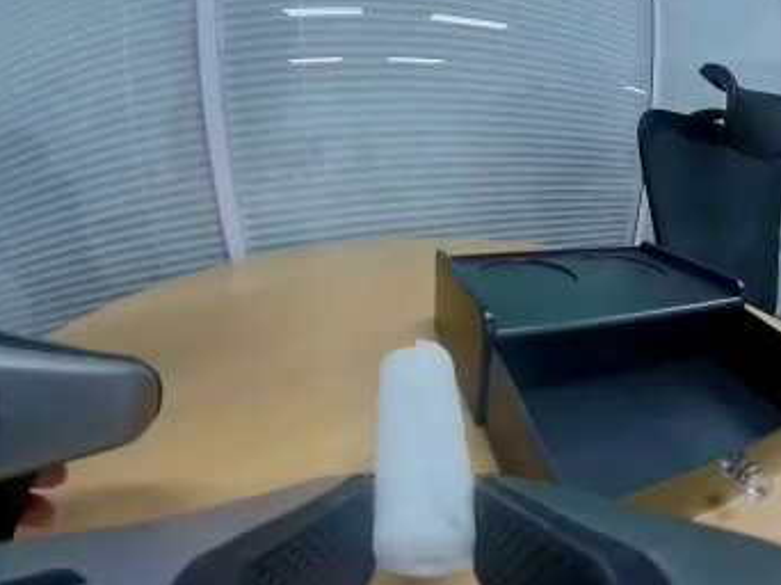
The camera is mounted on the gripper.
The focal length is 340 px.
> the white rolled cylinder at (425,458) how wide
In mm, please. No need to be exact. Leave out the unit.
33
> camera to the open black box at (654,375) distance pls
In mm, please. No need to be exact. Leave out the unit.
239
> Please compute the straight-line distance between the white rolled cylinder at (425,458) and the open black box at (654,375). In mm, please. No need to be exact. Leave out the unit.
222
